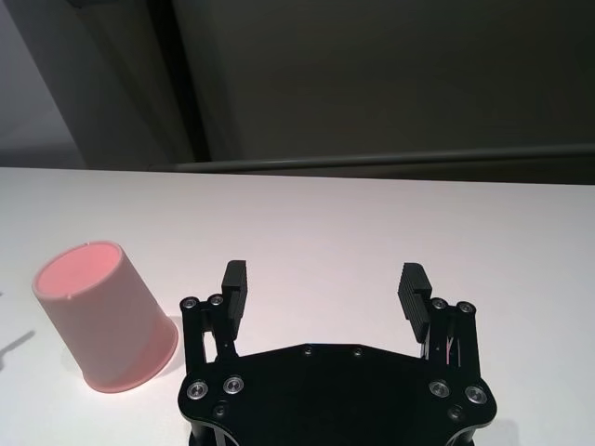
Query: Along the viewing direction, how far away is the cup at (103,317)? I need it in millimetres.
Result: 209 millimetres
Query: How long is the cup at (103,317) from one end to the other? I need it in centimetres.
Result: 9.9 centimetres
